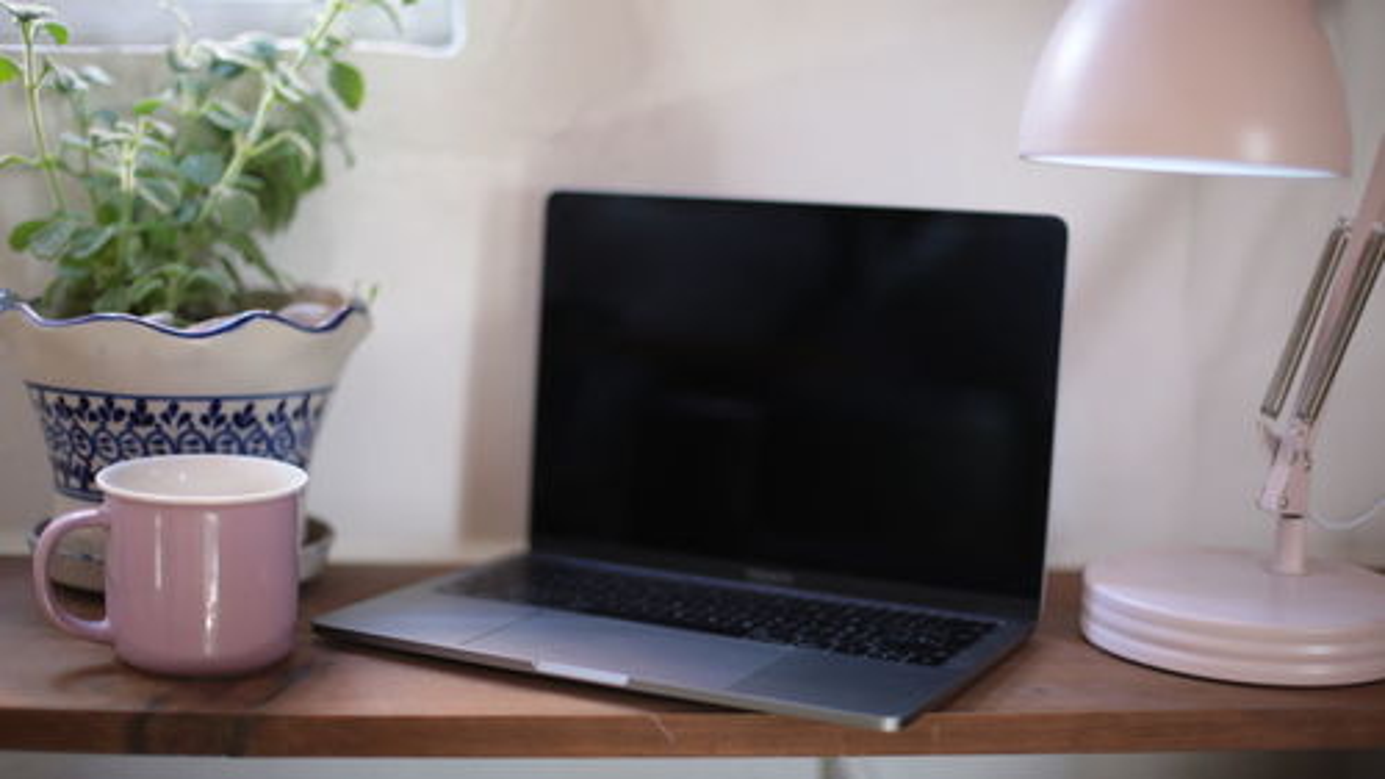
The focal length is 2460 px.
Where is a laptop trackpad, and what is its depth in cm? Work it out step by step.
Position in the image: (624, 652)
Endpoints: (463, 644), (788, 652)
Apparent size = sqrt((788 - 463)**2 + (652 - 644)**2) = 325 px
Real size ~ 15.8 cm
Depth = focal length * real size / apparent size = 2460 * 15.8 / 325 = 119.6 cm
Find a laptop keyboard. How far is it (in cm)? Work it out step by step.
Position in the image: (735, 611)
Endpoints: (452, 583), (979, 639)
Apparent size = sqrt((979 - 452)**2 + (639 - 583)**2) = 530 px
Real size ~ 27.5 cm
Depth = focal length * real size / apparent size = 2460 * 27.5 / 530 = 127.6 cm
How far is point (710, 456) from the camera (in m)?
1.353
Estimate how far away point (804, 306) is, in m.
1.336
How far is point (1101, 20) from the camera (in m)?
1.199
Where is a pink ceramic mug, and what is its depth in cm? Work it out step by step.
Position in the image: (192, 564)
Endpoints: (40, 597), (297, 539)
Apparent size = sqrt((297 - 40)**2 + (597 - 539)**2) = 263 px
Real size ~ 12.5 cm
Depth = focal length * real size / apparent size = 2460 * 12.5 / 263 = 116.9 cm
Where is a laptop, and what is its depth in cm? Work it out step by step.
Position in the image: (774, 458)
Endpoints: (331, 636), (1056, 320)
Apparent size = sqrt((1056 - 331)**2 + (636 - 320)**2) = 791 px
Real size ~ 42.6 cm
Depth = focal length * real size / apparent size = 2460 * 42.6 / 791 = 132.5 cm
